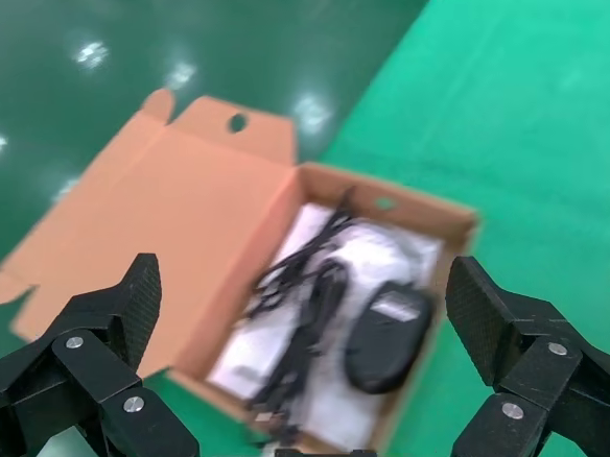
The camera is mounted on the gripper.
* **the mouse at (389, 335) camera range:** 0.35 m.
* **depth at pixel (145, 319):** 0.14 m.
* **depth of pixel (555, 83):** 0.48 m.
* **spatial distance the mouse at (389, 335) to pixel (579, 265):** 0.17 m.
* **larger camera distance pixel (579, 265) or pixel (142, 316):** Pixel (579, 265).
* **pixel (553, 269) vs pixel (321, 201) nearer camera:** Pixel (553, 269).
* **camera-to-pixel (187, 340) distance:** 0.37 m.
